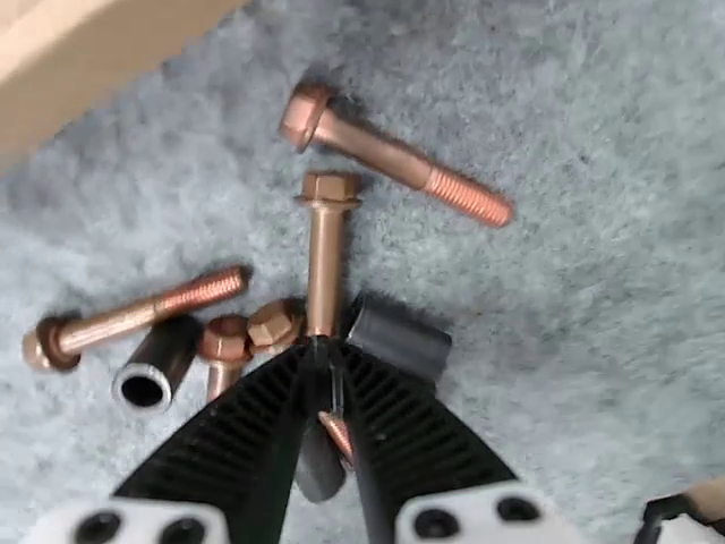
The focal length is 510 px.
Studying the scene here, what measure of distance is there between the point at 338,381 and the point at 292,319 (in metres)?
0.062

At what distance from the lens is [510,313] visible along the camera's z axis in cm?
18.4

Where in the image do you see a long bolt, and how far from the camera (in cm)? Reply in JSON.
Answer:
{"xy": [130, 317], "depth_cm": 17.4}

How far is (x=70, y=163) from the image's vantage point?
0.162m

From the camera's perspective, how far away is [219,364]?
173 millimetres

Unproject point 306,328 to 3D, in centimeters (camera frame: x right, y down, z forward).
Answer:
(-1.4, 2.2, 17.5)

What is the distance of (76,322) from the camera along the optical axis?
0.585 feet

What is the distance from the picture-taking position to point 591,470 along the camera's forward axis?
211 mm

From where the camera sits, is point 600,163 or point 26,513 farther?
point 26,513

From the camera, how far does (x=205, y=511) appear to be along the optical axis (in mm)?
72

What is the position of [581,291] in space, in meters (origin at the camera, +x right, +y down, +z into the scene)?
(0.082, 0.010, 0.181)

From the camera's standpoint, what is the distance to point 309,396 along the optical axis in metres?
0.113

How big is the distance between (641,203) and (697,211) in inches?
0.77

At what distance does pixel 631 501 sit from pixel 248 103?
0.219 metres

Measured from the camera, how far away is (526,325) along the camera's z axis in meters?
0.186

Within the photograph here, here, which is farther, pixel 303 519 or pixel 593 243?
pixel 303 519

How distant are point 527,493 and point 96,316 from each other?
0.499ft

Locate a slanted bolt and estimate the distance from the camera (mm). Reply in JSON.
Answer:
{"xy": [390, 153], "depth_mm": 156}

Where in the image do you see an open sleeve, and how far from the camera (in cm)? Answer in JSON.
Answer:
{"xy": [153, 368], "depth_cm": 15.7}
